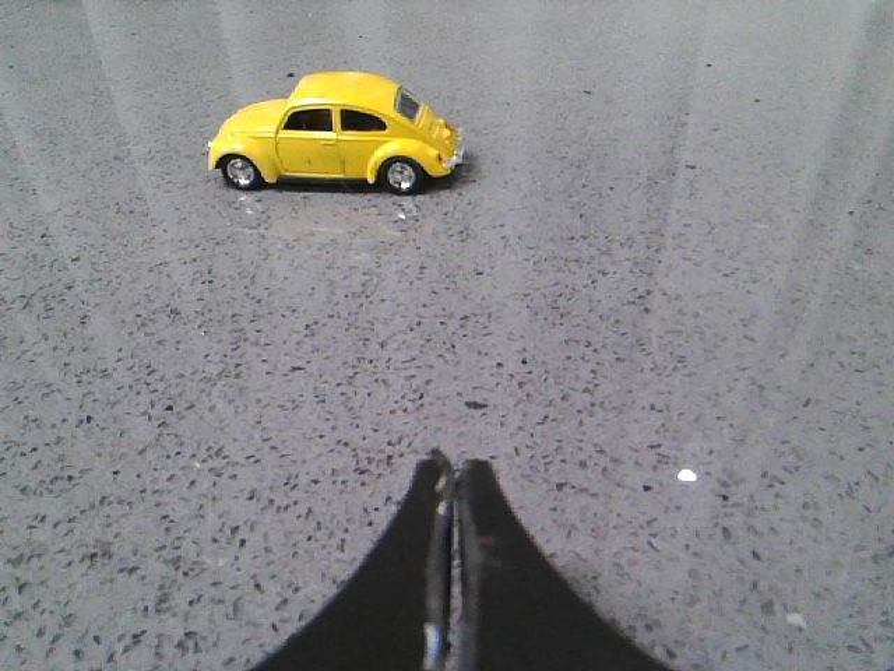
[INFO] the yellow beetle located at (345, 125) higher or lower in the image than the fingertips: higher
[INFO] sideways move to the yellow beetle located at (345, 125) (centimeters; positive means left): +4.2
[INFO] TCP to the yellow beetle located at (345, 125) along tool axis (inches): 7.7
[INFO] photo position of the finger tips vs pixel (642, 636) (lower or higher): higher
